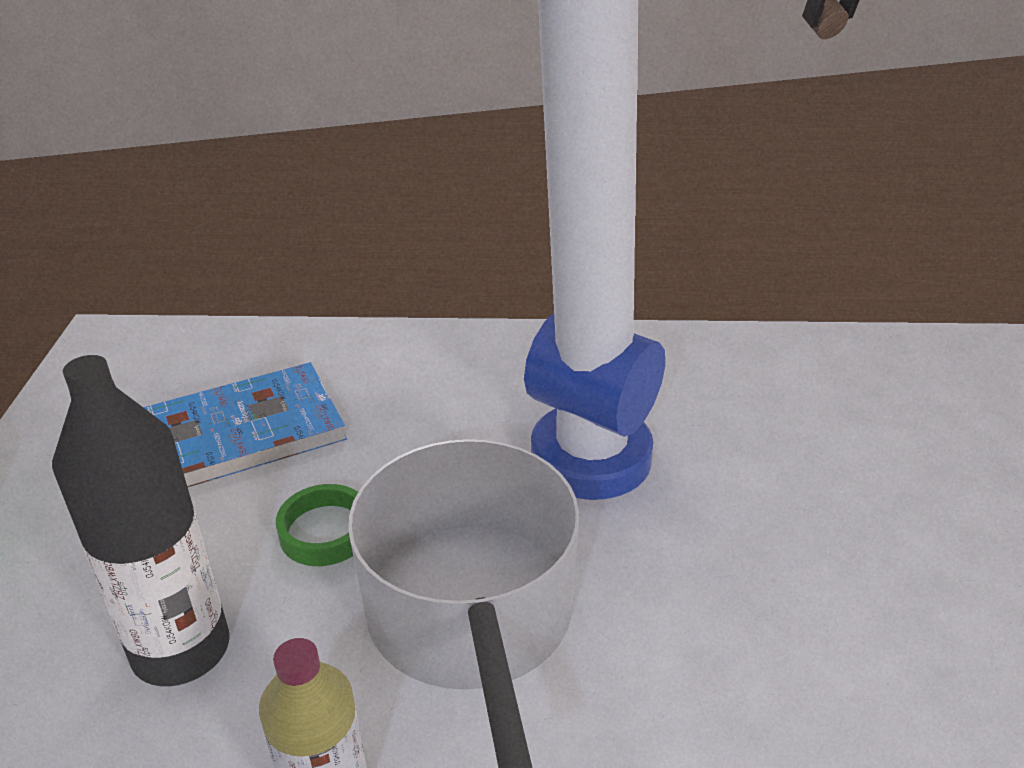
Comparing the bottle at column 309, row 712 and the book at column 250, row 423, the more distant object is the book.
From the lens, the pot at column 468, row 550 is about 968 mm away.
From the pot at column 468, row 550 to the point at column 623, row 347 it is 251 mm.
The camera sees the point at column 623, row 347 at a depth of 946 mm.
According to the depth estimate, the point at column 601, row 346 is 933 mm from the camera.
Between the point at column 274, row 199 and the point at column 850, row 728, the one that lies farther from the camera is the point at column 274, row 199.
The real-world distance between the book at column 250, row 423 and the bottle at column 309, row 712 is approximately 494 mm.
